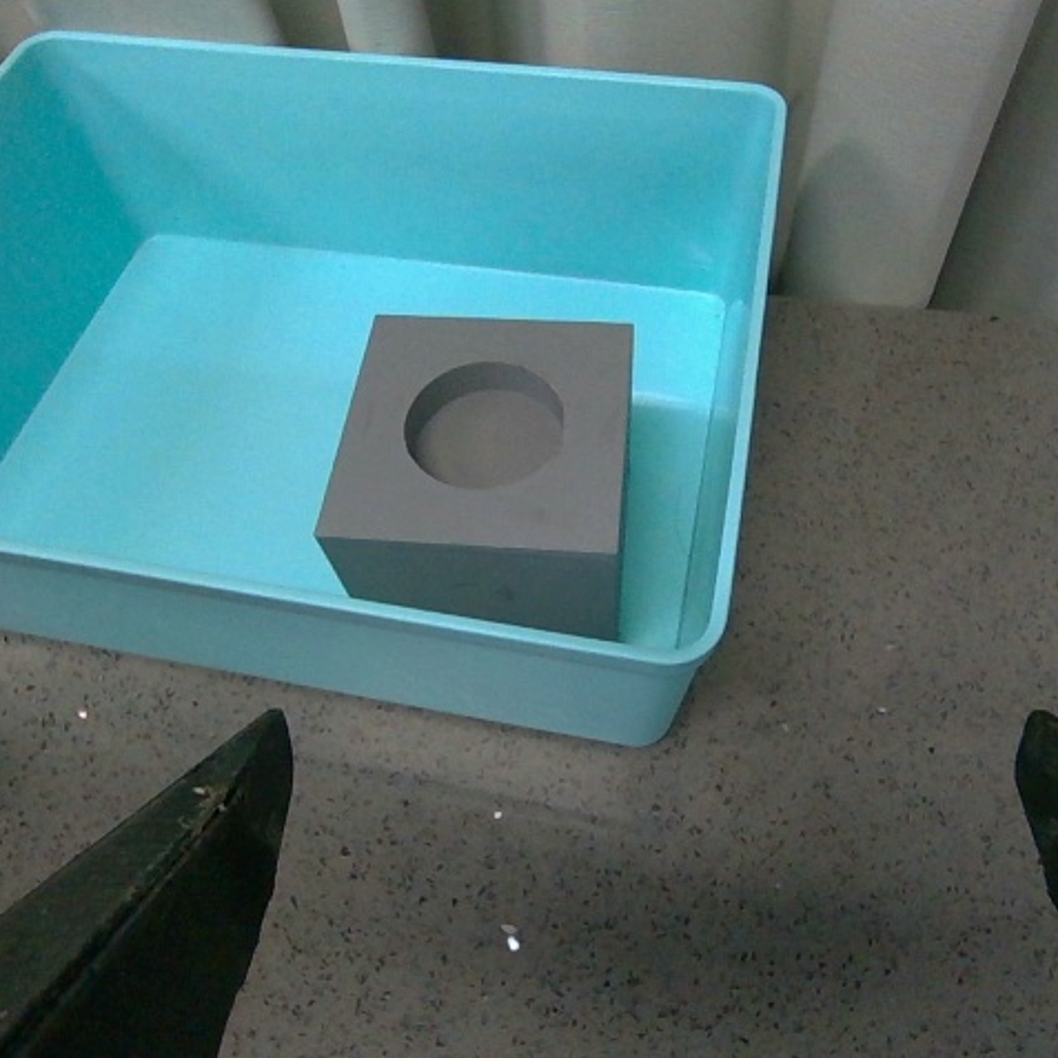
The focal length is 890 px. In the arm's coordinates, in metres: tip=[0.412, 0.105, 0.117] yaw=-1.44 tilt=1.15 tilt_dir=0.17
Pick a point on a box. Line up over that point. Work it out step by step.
Box: pixel (123, 282)
Spot straight below the gripper: (637, 1001)
Offset right in the picture ≈ -0.242 m
Offset up in the picture ≈ 0.312 m
Picture right, in the arm's axes = (cos(yaw), sin(yaw)) = (cos(-1.44), sin(-1.44)) = (0.130, -0.991)
Picture up, in the arm's axes = (-sin(yaw), cos(yaw)) = (0.991, 0.130)
Move = offset right × picture right + offset up × picture up = -0.242 × (0.130, -0.991) + 0.312 × (0.991, 0.130) = (0.278, 0.280) m
Goal = tip + move = (0.412, 0.105) + (0.278, 0.280) = (0.690, 0.385) m
Distance to move = √(0.278² + 0.280²) = 0.395 m
Already lined up (within 0.02 m)? 0.395 ≥ 0.02, so no
